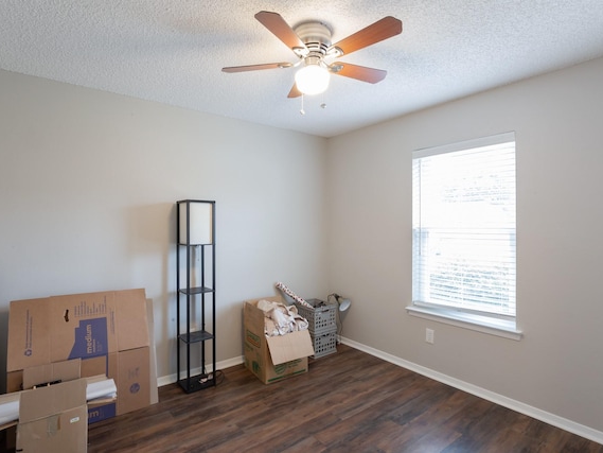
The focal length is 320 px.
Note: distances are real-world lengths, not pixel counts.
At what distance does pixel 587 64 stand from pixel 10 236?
4118 millimetres

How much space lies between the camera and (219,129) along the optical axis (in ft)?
10.5

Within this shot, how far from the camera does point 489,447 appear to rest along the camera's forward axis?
6.88 ft

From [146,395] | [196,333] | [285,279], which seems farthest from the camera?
[285,279]

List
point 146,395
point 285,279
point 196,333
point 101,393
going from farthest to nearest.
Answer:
1. point 285,279
2. point 196,333
3. point 146,395
4. point 101,393

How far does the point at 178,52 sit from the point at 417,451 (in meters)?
2.92

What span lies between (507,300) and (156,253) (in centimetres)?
293

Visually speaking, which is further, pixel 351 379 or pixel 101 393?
pixel 351 379

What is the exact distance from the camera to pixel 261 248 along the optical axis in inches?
139

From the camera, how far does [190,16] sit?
5.47 feet

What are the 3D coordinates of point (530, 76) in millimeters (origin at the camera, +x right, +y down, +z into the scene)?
(1683, -1101, 2438)

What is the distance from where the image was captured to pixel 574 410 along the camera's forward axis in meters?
2.25

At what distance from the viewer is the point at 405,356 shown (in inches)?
129

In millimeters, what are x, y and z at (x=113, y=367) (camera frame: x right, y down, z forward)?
(-1384, 1039, 2352)

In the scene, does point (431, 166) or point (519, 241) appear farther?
point (431, 166)

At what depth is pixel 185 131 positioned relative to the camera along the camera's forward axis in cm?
299

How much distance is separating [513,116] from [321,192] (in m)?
2.14

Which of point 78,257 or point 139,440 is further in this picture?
point 78,257

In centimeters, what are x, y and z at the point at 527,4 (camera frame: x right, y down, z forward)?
(111, -109, 163)

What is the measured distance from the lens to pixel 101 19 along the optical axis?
5.50 ft

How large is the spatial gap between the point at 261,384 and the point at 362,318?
1383 millimetres

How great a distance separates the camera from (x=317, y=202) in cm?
408

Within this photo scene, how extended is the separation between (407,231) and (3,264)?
3.32 m
